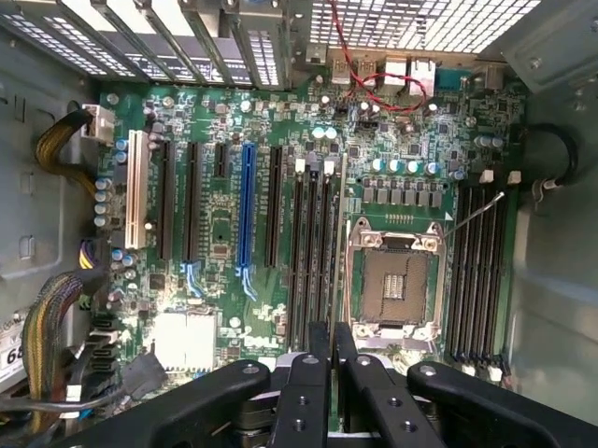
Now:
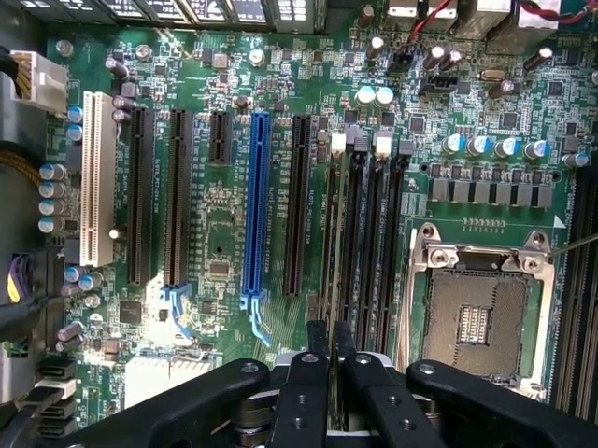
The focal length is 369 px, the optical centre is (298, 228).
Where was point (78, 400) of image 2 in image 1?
[118, 346]
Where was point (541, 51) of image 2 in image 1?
[429, 106]
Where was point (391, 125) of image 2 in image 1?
[337, 152]
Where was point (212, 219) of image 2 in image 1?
[215, 216]
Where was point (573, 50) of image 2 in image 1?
[453, 104]
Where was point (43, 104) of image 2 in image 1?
[101, 138]
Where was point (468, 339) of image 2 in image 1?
[391, 296]
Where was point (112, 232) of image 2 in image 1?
[147, 225]
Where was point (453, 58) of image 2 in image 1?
[374, 110]
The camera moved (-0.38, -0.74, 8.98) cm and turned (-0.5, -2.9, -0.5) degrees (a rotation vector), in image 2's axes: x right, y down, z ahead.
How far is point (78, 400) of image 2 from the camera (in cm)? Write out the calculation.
In image 1: (118, 346)
Lens distortion: small
Without the rotation = (118, 346) rotated by (0.5, 2.9, 0.5) degrees = (140, 338)
Shift in x = 140 - 78 = 62 px
Pixels from centre = 140 - 298 = -158 px
Depth = (focal length * move right - pixels from centre * move ahead) / shift = (369 * (-0.38) - (-158) * 8.98) / 62 = (-140.22 - (-1418.84)) / 62 = 1278.62 / 62 = 20.6 cm
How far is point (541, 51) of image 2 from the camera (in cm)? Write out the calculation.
In image 1: (429, 106)
Lens distortion: small
Without the rotation = (429, 106) rotated by (0.5, 2.9, 0.5) degrees = (452, 101)
Shift in x = 452 - 541 = -89 px
Pixels from centre = 452 - 298 = 154 px
Depth = (focal length * move right - pixels from centre * move ahead) / shift = (369 * (-0.38) - 154 * 8.98) / (-89) = (-140.22 - 1382.92) / (-89) = -1523.14 / (-89) = 17.1 cm
